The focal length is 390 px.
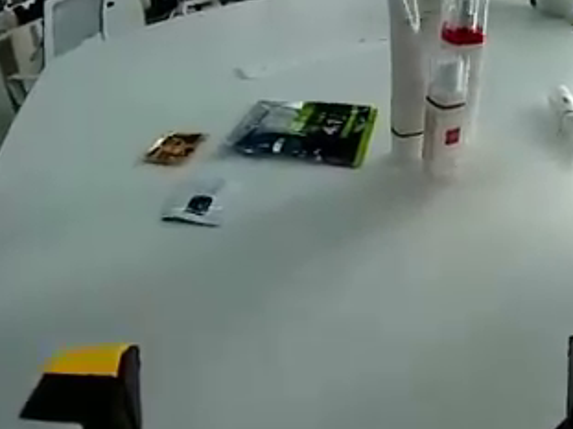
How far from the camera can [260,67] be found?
0.60 m

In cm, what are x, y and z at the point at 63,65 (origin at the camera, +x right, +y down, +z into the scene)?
(-59.4, -35.2, 83.1)

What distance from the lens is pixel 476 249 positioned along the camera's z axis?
0.28 metres

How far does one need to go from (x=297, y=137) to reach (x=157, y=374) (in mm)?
282

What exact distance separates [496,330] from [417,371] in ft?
0.20

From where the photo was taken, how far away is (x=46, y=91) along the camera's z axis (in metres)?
0.70

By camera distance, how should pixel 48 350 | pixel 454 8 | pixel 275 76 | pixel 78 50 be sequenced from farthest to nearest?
pixel 78 50 → pixel 275 76 → pixel 454 8 → pixel 48 350

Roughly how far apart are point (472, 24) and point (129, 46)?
80.7 cm

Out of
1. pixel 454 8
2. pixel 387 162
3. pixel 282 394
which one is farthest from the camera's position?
pixel 387 162

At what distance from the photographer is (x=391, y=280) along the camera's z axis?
271 mm

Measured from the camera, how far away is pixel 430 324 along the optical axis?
238mm

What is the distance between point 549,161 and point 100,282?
450mm

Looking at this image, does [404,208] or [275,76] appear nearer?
[404,208]

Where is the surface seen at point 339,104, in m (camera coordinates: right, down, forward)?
(0.064, -0.136, 0.462)

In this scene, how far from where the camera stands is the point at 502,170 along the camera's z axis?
1.107ft

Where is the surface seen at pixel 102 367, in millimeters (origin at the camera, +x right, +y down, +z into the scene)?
(-53, 43, 94)

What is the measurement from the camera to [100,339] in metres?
0.26

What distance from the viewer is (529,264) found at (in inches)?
10.00

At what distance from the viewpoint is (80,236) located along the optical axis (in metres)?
0.35

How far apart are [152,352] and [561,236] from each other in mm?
332

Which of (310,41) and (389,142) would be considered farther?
(310,41)

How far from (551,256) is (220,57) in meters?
0.61

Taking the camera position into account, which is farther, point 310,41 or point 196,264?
point 310,41
